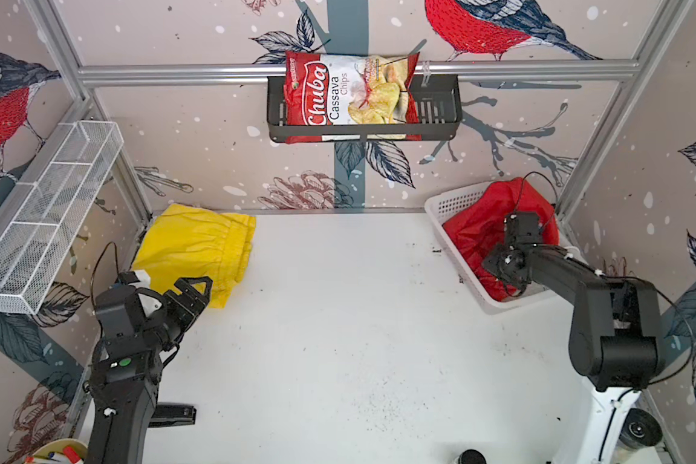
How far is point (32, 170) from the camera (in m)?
0.81
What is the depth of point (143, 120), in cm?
107.9
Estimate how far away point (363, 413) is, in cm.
87.4
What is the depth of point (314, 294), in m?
1.08
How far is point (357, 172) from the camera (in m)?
1.22
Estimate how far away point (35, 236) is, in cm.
77.1
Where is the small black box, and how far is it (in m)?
(184, 414), 0.841 m
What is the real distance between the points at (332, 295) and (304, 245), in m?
0.17
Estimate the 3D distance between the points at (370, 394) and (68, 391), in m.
0.64
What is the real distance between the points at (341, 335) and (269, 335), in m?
0.16
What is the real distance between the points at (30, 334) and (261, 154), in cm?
64.8
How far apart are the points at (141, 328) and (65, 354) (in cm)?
40.8
